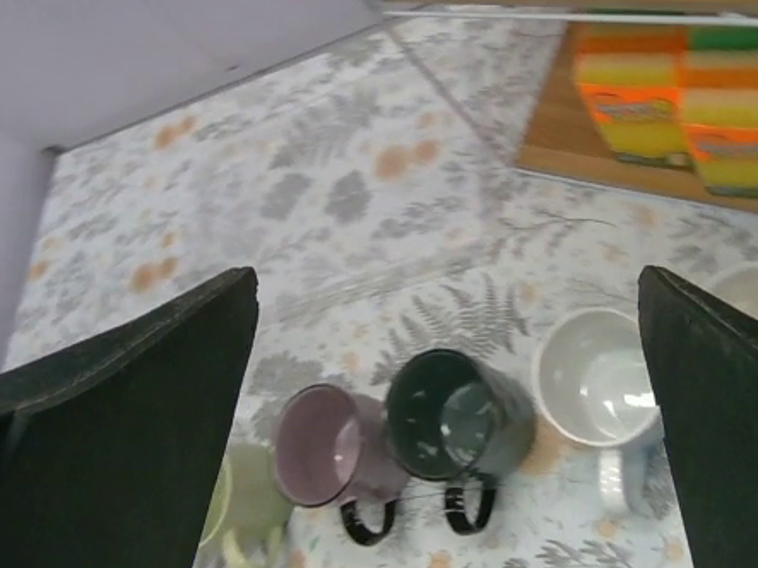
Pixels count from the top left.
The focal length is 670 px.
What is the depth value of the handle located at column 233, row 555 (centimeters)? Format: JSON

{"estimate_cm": 52}

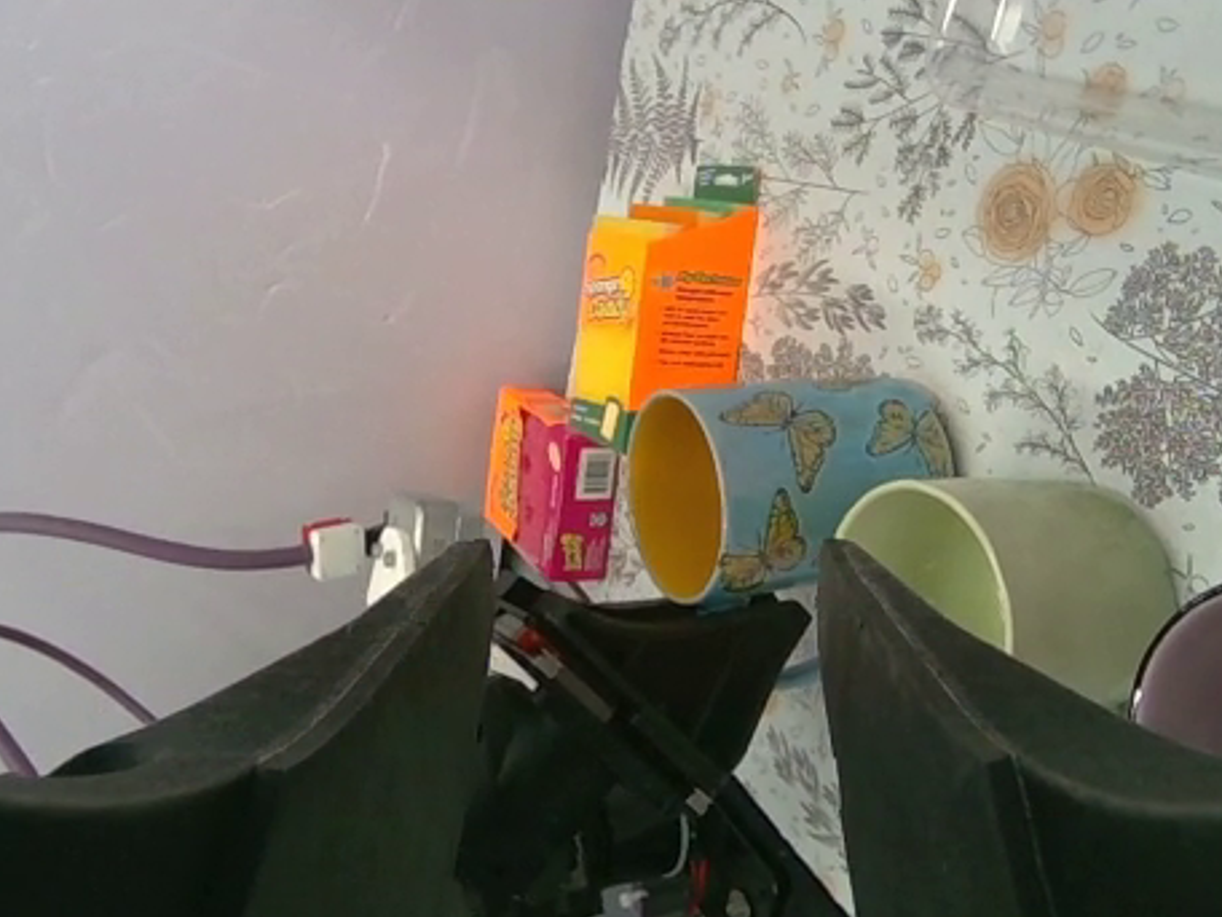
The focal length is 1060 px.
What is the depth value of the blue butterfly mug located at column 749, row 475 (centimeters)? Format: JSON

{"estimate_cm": 39}

